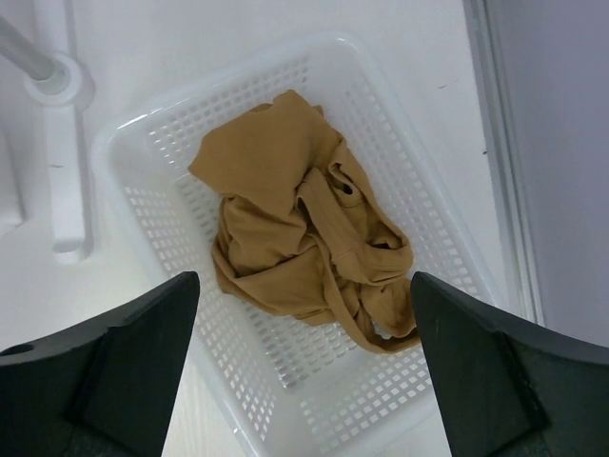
the point at (79, 66) distance from lens = 0.38 meters
depth to the point at (565, 370) = 0.06 meters
estimated 3D distance, the point at (48, 100) to the basket at (162, 143) = 0.14 meters
depth at the point at (48, 100) = 0.37 meters
real distance the point at (520, 80) to the point at (352, 151) = 0.28 meters
which nearer the basket at (162, 143) vs the point at (520, 80) = The basket at (162, 143)
depth to the point at (352, 151) = 0.42 meters
